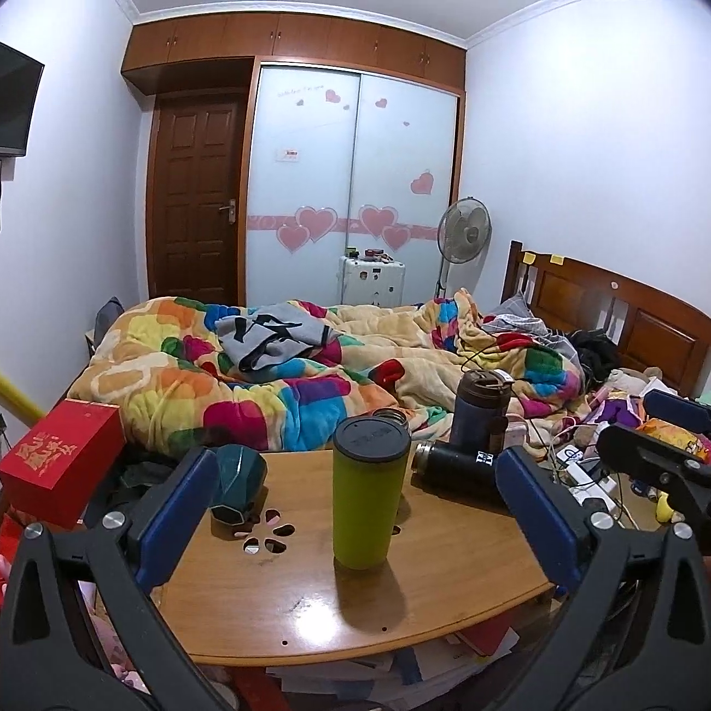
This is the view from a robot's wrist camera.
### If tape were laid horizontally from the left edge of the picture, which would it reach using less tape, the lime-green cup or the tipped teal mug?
The tipped teal mug.

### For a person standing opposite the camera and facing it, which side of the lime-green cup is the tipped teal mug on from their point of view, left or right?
Right.

